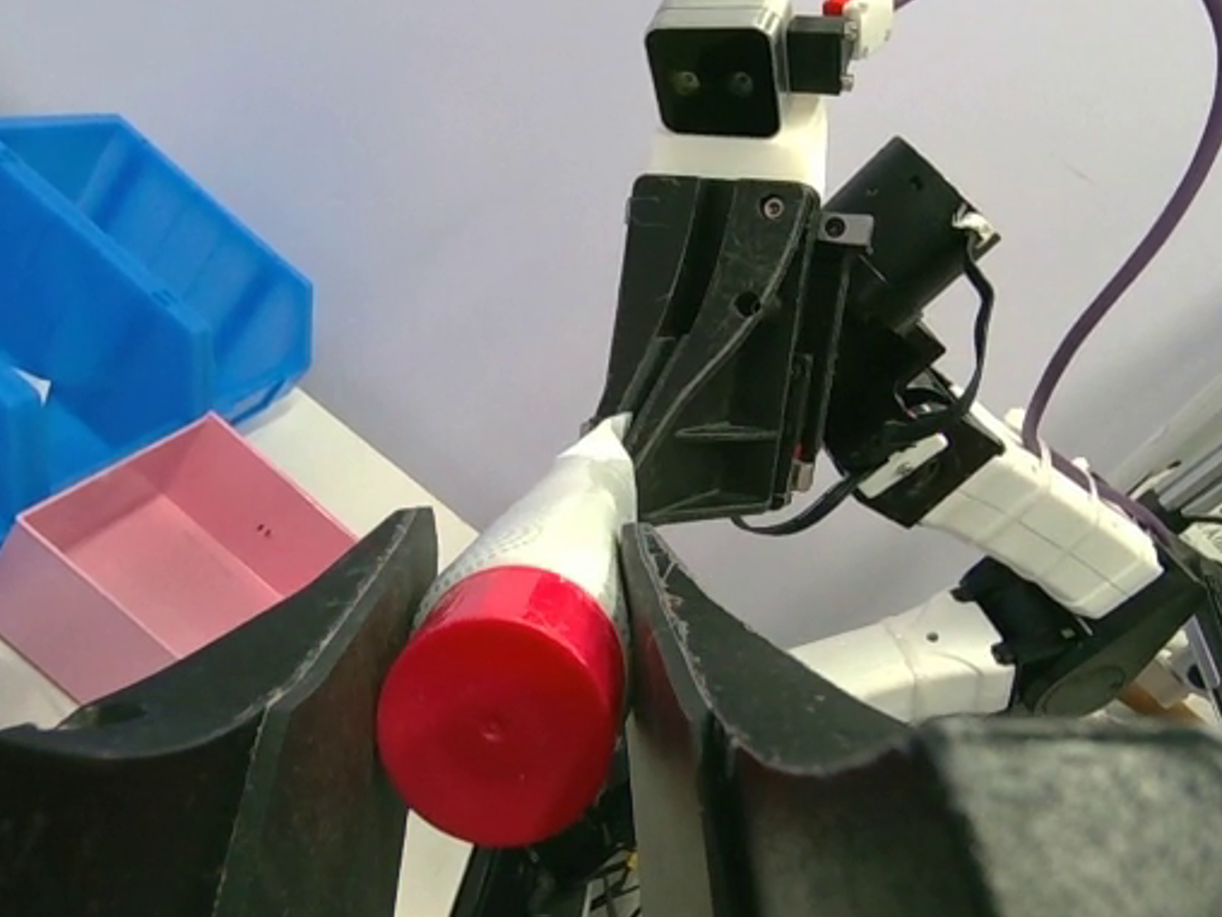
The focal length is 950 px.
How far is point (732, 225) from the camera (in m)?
0.28
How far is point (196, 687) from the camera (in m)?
0.08
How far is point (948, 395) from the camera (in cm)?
41.1
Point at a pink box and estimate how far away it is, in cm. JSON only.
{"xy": [155, 549], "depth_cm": 58.9}
